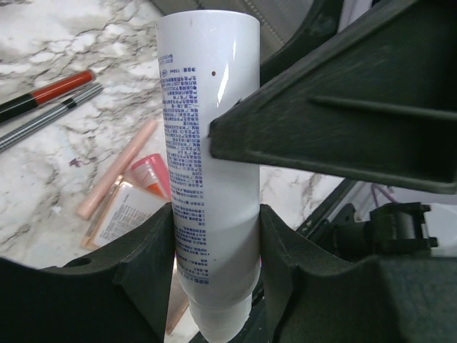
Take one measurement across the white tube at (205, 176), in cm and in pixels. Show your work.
Actual size ≈ 3.9 cm
Endpoints: (170, 176), (258, 176)
Size in pixels = 258 - 170 = 88 px
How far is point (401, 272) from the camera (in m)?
0.033
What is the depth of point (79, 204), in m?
0.254
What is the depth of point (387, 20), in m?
0.078
